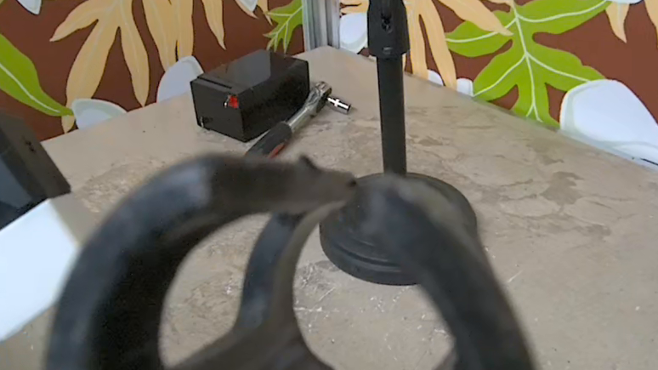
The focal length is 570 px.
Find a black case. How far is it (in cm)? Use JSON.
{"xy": [250, 93], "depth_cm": 53.9}
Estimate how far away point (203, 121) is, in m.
0.575
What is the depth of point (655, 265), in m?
0.376
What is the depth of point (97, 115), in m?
0.660
